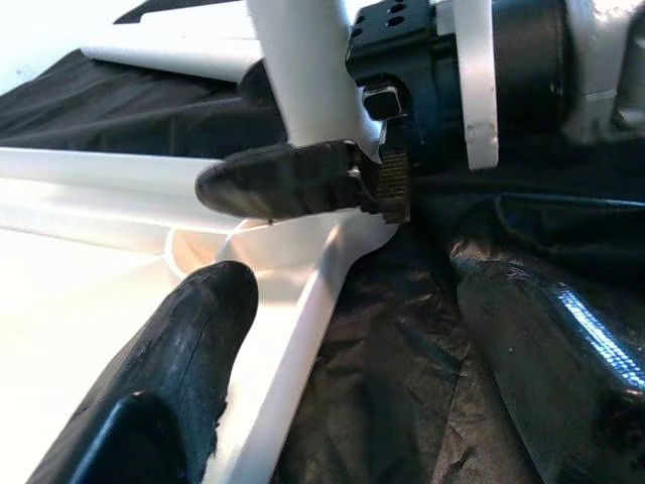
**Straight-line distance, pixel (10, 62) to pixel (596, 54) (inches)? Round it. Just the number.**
25

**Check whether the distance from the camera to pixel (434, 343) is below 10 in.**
yep

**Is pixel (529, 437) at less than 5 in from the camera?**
yep

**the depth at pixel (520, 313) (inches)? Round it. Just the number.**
3

